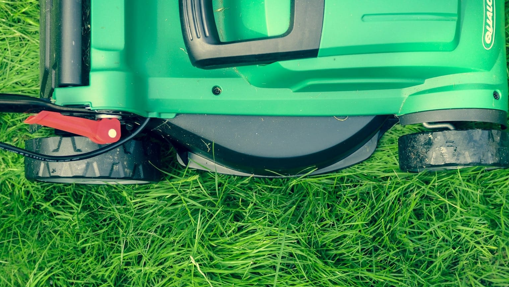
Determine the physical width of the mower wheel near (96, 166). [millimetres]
I'd put it at 48 millimetres.
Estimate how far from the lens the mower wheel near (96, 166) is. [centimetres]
62.8 centimetres, roughly.
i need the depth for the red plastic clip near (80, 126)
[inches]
Roughly 22.7 inches.
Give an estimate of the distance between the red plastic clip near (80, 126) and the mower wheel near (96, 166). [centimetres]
Looks like 6.7 centimetres.
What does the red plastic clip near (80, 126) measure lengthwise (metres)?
0.107 metres or so.
